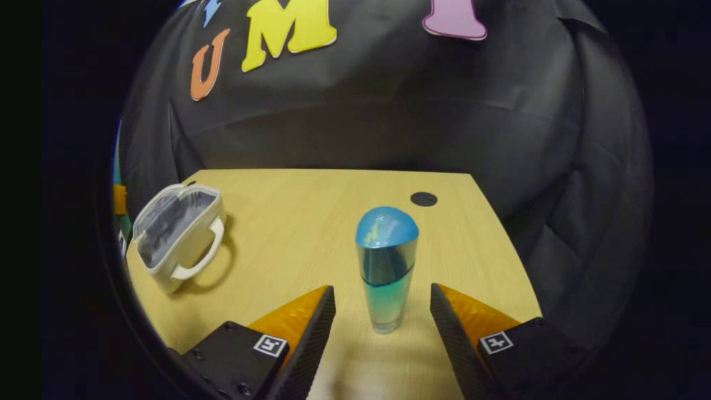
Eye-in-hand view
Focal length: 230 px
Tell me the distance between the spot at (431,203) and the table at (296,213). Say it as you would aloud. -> twenty-eight centimetres
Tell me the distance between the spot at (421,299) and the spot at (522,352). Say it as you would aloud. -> twenty-three centimetres
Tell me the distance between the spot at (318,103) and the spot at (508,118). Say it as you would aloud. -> fifty-two centimetres
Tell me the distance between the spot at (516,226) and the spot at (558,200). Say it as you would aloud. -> nineteen centimetres
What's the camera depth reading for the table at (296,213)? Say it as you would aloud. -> forty-eight centimetres
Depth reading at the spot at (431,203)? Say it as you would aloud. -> forty-six centimetres
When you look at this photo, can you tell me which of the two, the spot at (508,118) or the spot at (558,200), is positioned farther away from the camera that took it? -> the spot at (558,200)
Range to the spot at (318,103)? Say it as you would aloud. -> fifty-nine centimetres
